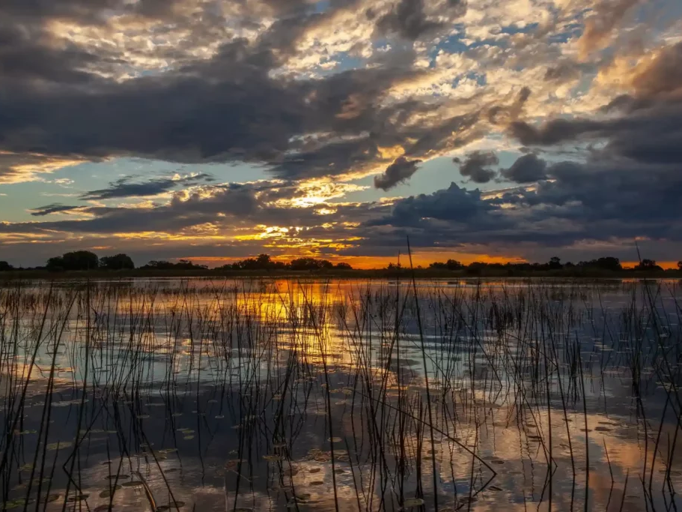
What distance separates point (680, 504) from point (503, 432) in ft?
6.02

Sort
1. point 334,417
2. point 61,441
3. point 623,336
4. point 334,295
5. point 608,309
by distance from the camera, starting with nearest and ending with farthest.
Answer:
point 61,441
point 334,417
point 623,336
point 608,309
point 334,295

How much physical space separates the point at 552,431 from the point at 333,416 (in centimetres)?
244

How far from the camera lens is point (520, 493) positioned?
437cm

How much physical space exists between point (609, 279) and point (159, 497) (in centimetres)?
5348

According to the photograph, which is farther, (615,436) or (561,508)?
(615,436)

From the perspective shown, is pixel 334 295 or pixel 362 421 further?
pixel 334 295

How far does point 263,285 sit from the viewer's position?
1276 inches

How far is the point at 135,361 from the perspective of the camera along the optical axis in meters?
7.73

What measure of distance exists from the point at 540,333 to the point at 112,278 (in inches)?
1686

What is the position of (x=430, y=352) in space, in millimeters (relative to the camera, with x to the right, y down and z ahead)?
(1748, 1888, 10624)

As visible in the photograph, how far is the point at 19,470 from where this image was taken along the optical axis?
15.2 ft

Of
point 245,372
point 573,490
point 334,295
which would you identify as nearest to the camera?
point 573,490

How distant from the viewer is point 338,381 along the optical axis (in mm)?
8267

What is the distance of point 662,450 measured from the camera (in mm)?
5345

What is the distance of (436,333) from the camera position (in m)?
12.9

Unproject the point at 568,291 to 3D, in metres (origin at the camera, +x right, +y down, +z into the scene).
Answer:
(11.84, 1.84, 28.58)

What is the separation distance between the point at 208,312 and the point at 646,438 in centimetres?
1232

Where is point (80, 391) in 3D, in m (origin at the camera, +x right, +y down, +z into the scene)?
(-3.66, 1.90, 7.50)

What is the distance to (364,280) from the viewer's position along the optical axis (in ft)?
163

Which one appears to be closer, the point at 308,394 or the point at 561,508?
the point at 561,508

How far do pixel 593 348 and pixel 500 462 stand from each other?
277 inches

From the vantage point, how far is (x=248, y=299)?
74.4 ft
